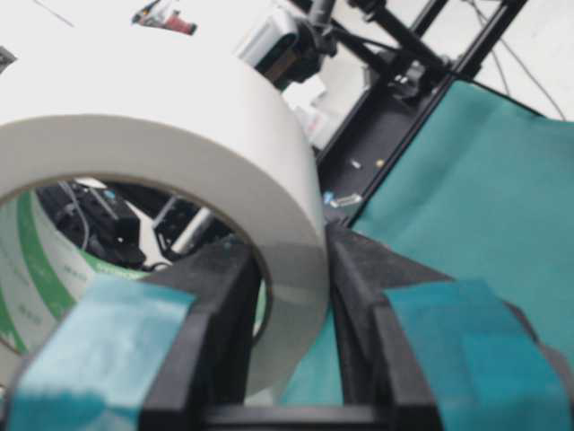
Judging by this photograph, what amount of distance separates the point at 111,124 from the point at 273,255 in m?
0.046

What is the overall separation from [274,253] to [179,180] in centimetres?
2.9

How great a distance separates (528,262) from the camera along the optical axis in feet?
1.148

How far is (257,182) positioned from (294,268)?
0.028 m

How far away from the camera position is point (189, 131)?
0.341ft

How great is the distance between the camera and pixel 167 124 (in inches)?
4.04

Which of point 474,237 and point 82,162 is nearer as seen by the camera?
point 82,162

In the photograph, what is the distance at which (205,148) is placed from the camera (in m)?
0.107

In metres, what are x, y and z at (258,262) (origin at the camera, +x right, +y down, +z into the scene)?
(-0.004, 0.012, 0.129)

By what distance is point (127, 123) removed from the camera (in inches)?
4.02

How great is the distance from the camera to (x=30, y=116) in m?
0.101

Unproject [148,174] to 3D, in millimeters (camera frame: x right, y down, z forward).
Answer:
(-25, -7, 111)

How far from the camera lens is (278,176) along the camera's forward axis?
11.5 centimetres

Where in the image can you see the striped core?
[27,279]

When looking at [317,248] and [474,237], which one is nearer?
[317,248]

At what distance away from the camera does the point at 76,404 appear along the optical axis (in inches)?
2.54

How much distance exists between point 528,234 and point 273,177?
280 millimetres

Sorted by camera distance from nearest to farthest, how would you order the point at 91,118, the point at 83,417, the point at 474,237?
the point at 83,417 → the point at 91,118 → the point at 474,237
